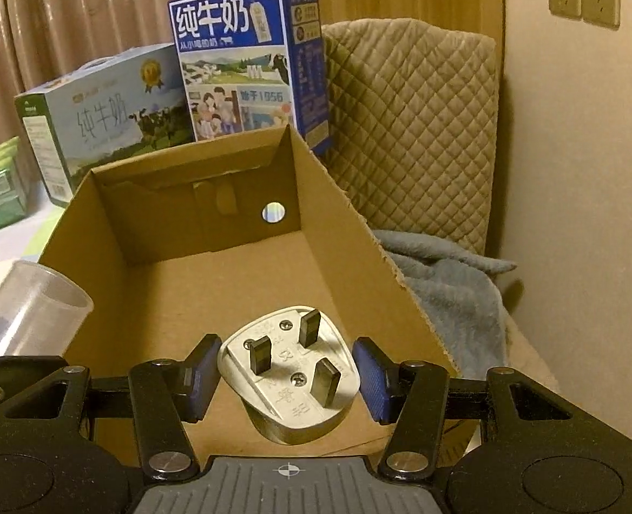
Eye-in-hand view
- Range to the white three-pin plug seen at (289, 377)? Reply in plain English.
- Roughly 125 mm.
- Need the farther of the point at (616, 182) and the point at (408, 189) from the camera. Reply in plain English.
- The more distant is the point at (408, 189).
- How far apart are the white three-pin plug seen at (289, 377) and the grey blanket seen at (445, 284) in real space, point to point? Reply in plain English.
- 623 mm or so.
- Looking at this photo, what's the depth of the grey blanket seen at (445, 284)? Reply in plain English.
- The camera is 700 mm from the grey blanket seen at (445, 284).
